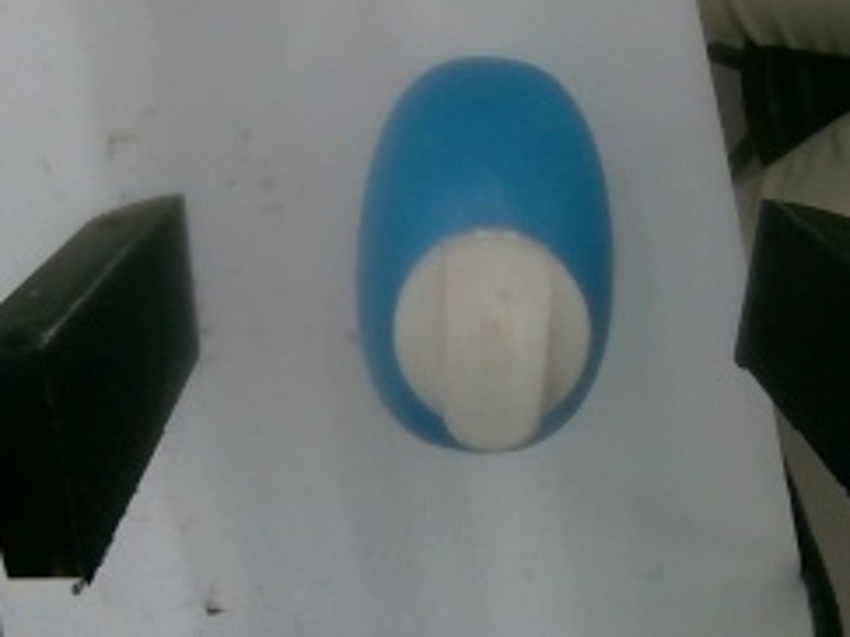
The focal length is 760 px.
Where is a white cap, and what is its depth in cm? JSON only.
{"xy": [491, 330], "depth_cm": 12.5}
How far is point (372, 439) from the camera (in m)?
0.324
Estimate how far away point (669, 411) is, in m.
0.313
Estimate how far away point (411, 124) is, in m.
0.153
